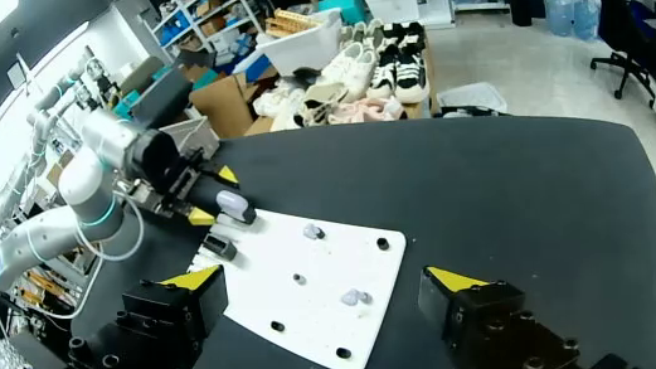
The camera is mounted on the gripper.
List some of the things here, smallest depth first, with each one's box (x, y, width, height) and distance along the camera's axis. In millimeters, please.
- small grey plastic part: [303, 223, 22, 16]; 306 mm
- black sneaker: [394, 49, 35, 56]; 783 mm
- white sneaker: [342, 49, 34, 53]; 927 mm
- white sneaker: [316, 43, 48, 41]; 957 mm
- white plastic bin: [257, 9, 85, 67]; 1142 mm
- cardboard box: [190, 76, 63, 63]; 1616 mm
- cardboard box: [200, 15, 25, 22]; 3296 mm

